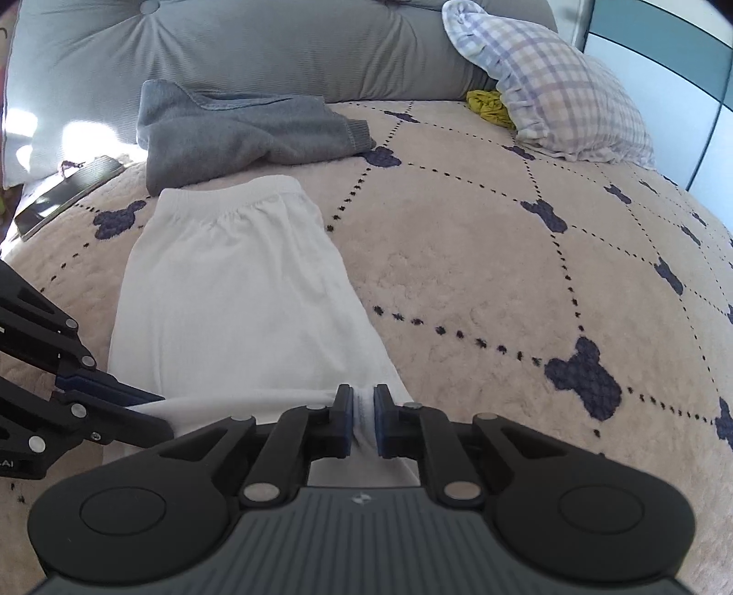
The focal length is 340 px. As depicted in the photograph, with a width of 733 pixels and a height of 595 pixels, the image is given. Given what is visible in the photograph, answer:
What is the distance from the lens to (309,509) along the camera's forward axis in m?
0.050

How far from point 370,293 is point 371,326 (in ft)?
0.129

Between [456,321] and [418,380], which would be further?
[456,321]

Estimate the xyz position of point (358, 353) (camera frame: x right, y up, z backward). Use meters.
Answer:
(-0.002, -0.021, -0.169)

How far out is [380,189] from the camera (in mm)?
320

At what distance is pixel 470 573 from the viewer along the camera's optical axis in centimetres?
3.5

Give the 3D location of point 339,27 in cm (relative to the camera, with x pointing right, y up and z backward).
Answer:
(-3.8, 49.5, -44.1)

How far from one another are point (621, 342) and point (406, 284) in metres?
0.189

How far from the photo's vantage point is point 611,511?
3.9 cm

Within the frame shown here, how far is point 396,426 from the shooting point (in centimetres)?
10.2

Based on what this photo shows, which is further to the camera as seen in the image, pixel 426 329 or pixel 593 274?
pixel 593 274

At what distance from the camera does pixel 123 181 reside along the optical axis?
0.308 m

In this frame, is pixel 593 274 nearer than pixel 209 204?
No

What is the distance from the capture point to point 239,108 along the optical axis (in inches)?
14.93

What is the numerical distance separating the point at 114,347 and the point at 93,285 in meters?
0.080

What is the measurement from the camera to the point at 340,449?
0.309 feet

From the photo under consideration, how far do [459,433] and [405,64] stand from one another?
0.703 metres

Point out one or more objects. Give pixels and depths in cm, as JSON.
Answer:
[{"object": "bed", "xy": [481, 256], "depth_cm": 26.6}]
